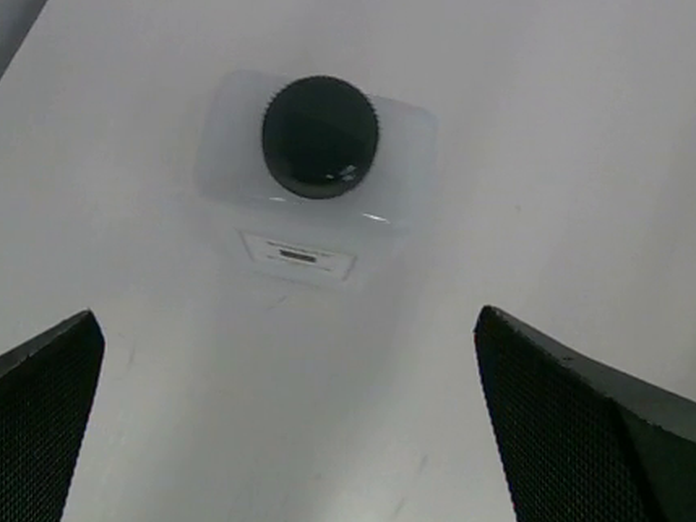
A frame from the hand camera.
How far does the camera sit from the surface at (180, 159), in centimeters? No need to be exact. 36
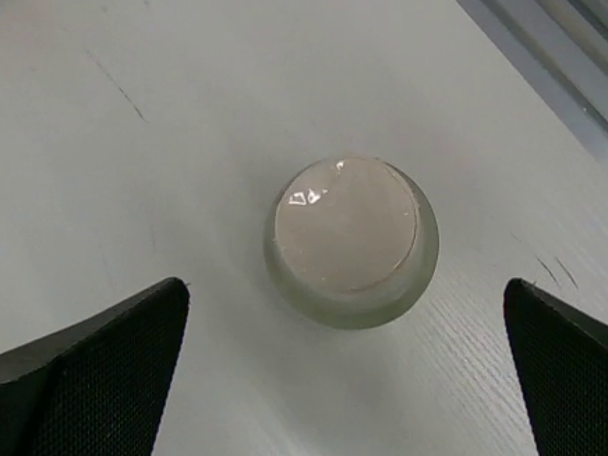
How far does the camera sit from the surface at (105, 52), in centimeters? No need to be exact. 37
